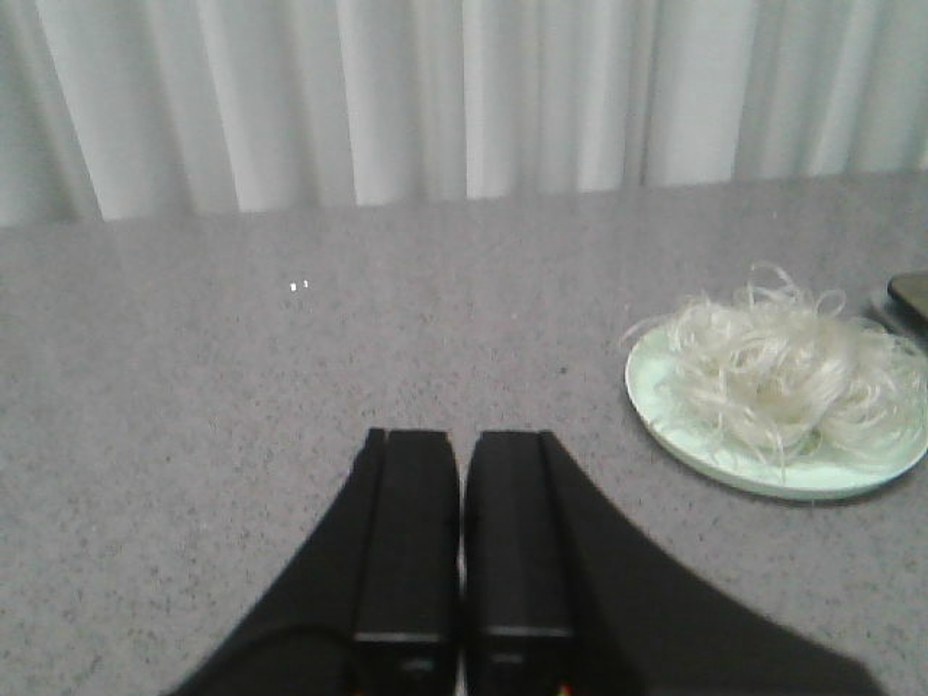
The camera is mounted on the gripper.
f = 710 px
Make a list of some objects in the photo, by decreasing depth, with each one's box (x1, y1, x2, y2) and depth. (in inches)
- white curtain: [0, 0, 928, 225]; 29.2 in
- light green plate: [625, 328, 928, 500]; 16.3 in
- white noodles: [664, 264, 928, 465]; 16.2 in

